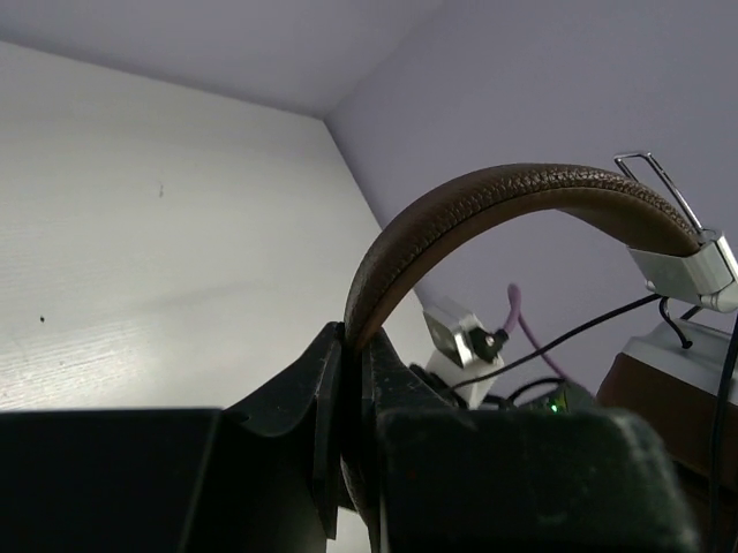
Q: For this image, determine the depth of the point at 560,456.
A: around 3.1 cm
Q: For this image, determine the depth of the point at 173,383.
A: around 44.5 cm
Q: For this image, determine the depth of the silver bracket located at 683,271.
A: around 16.1 cm
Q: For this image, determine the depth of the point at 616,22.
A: around 65.9 cm
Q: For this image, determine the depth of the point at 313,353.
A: around 11.4 cm
